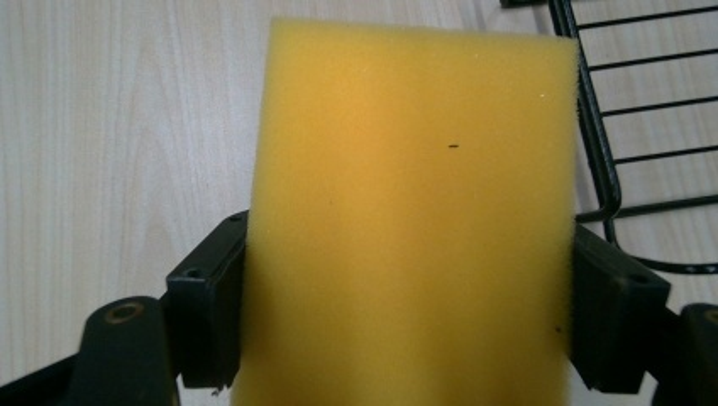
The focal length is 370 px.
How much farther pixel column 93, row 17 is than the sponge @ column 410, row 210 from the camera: 10 centimeters.
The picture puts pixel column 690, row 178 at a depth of 16 centimeters.
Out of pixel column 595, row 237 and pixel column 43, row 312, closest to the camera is pixel column 595, row 237.
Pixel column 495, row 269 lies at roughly 7 centimeters from the camera.
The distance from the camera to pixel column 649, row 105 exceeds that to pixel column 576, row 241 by 9 centimeters.
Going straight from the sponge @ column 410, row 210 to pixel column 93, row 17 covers 19 centimeters.
